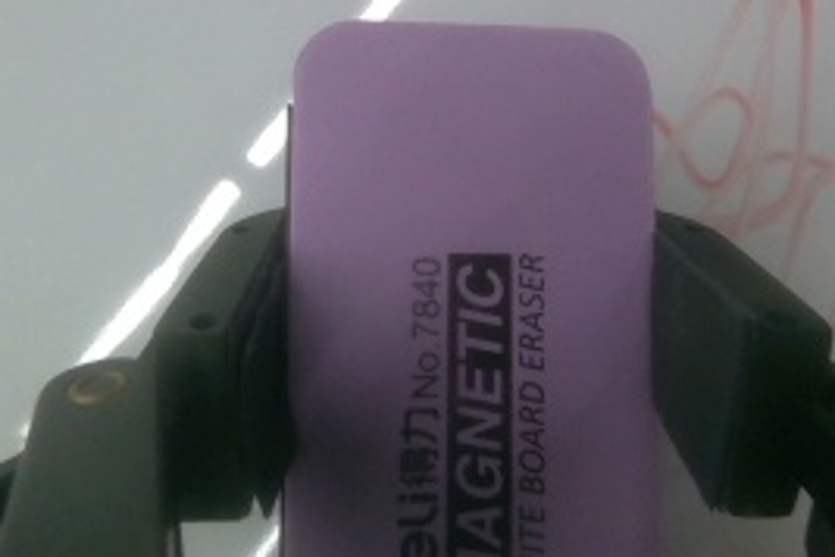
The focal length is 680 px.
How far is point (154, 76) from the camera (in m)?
0.117
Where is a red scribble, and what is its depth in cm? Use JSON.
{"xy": [739, 211], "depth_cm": 12.1}
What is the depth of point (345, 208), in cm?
8.3
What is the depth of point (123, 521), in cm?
5.0
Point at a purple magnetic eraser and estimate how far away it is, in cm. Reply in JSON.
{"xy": [473, 204], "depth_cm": 8.3}
